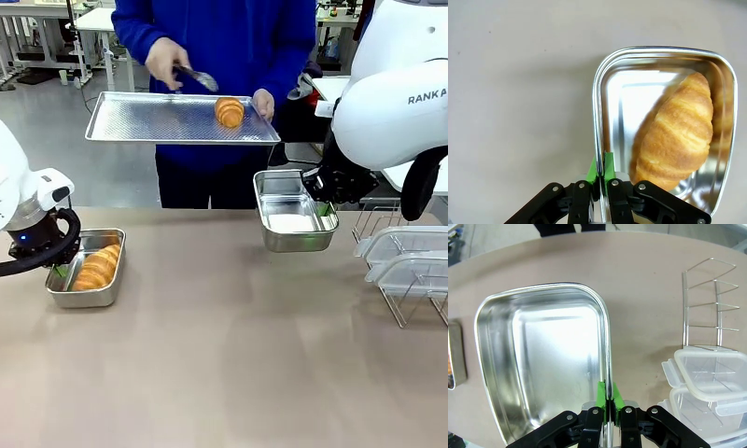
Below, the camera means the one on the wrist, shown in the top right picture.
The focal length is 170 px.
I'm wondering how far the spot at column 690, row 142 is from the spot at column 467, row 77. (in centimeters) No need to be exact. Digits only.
25
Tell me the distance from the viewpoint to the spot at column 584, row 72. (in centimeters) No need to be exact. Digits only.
16
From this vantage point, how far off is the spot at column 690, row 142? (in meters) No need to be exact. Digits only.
0.13
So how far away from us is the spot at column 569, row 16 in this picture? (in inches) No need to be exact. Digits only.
6
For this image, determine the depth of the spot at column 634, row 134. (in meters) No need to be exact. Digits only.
0.17
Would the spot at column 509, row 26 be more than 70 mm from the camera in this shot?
yes
